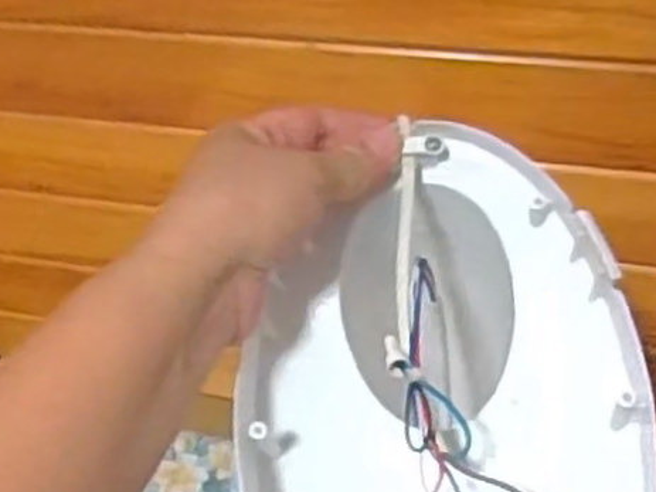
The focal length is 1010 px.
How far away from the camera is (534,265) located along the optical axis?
0.397 meters

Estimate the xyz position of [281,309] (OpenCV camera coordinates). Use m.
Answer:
(-0.019, 0.026, 0.404)

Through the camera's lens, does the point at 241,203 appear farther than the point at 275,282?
No

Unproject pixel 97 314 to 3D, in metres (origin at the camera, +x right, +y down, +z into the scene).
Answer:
(-0.073, 0.021, 0.314)

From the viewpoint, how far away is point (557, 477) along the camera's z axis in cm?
37.9

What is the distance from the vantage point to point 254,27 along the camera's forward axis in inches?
21.35

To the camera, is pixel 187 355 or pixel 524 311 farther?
pixel 524 311

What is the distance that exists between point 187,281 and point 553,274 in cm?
14.8

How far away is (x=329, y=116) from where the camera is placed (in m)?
0.413

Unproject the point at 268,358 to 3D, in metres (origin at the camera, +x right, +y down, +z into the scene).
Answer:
(-0.024, 0.045, 0.400)

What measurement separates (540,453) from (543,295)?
0.196 ft

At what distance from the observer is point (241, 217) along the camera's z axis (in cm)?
34.1

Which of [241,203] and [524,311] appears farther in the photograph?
[524,311]

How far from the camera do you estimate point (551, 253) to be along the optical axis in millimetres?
396

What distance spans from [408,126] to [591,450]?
0.467 feet

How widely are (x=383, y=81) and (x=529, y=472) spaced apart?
0.251 metres

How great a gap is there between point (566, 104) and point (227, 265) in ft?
0.892

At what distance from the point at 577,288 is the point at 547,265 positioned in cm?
1.4

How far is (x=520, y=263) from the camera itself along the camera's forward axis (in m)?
0.399

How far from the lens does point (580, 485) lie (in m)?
0.375

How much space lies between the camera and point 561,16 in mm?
518
